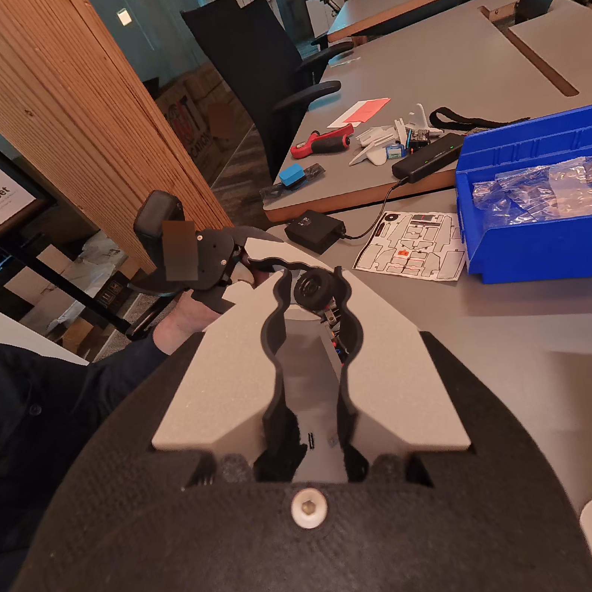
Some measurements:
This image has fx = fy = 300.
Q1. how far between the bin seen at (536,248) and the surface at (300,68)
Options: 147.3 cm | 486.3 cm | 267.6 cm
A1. 147.3 cm

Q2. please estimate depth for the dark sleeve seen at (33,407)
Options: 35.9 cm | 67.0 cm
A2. 35.9 cm

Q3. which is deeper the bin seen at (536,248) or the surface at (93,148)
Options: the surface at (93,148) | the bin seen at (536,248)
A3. the surface at (93,148)

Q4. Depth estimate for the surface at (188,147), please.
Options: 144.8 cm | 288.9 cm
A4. 288.9 cm

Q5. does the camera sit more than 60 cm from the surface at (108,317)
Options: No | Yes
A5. Yes

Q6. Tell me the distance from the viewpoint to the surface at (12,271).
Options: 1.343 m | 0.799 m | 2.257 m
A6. 2.257 m

